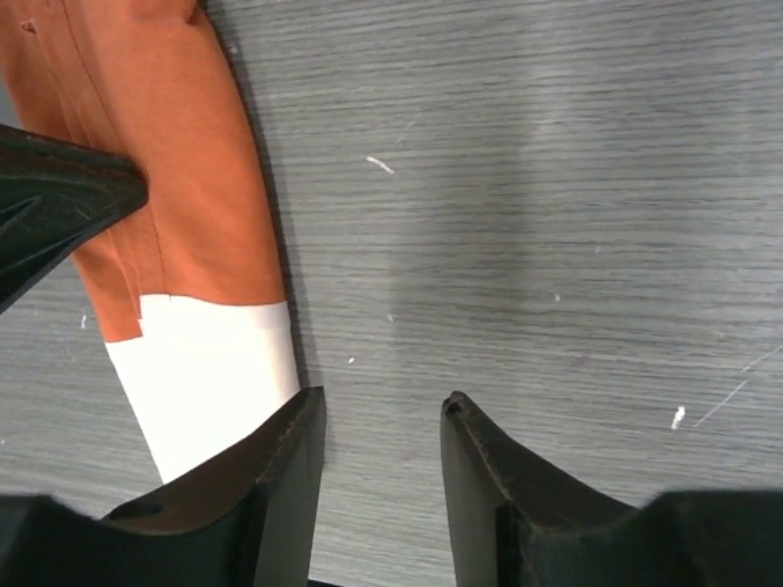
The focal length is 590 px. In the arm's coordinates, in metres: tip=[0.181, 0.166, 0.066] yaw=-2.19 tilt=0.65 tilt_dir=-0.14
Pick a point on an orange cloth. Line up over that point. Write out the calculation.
Orange cloth: pixel (112, 66)
Where the gripper would land: (436, 336)
Offset right in the image ≈ -0.102 m
Offset up in the image ≈ 0.087 m
Image right, in the arm's axes = (cos(yaw), sin(yaw)) = (cos(-2.19), sin(-2.19)) = (-0.580, -0.814)
Image up, in the arm's axes = (-sin(yaw), cos(yaw)) = (0.814, -0.580)
Move = offset right × image right + offset up × image up = -0.102 × (-0.580, -0.814) + 0.087 × (0.814, -0.580) = (0.130, 0.033) m
Goal = tip + move = (0.181, 0.166) + (0.130, 0.033) = (0.311, 0.199) m
Length of the move = √(0.130² + 0.033²) = 0.134 m
Lined up already (within 0.02 m)? 0.134 ≥ 0.02, so no
